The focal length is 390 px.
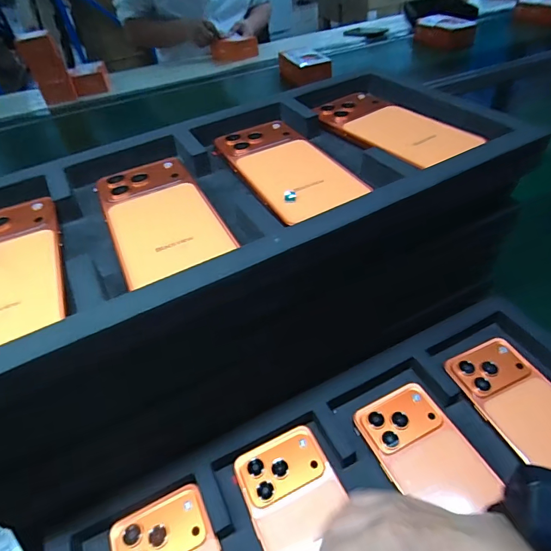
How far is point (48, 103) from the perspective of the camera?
3.736 feet

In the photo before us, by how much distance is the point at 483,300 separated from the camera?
420mm

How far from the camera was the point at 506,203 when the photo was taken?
356mm

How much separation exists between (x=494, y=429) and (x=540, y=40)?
1411 mm

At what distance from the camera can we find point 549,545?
0.651 ft

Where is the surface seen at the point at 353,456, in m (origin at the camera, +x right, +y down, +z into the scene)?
(0.068, 0.158, 0.342)

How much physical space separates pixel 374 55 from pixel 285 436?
1343mm

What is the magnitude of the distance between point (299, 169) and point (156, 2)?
138.3cm

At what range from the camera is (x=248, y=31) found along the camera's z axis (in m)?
1.402

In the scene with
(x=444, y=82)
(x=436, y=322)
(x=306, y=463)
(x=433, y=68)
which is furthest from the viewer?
(x=433, y=68)

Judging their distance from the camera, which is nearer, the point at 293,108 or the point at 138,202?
the point at 138,202

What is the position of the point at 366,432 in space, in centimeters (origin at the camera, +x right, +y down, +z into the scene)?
(8.2, 14.1, 35.2)

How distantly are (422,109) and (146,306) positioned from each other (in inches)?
13.27

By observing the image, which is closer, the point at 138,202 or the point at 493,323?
the point at 138,202

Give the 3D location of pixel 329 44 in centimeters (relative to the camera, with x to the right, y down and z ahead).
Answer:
(18.4, -78.1, 132.3)

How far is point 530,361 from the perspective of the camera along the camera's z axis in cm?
39.9

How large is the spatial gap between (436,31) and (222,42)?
67.2cm

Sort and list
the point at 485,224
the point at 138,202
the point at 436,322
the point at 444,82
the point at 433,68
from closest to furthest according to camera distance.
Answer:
the point at 138,202
the point at 485,224
the point at 436,322
the point at 444,82
the point at 433,68

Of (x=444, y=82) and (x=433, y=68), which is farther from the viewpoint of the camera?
(x=433, y=68)

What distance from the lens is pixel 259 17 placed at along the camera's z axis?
58.71 inches

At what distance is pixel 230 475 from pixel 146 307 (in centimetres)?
20.6

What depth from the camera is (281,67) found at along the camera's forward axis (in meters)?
1.112

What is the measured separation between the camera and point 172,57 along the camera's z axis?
4.847 ft
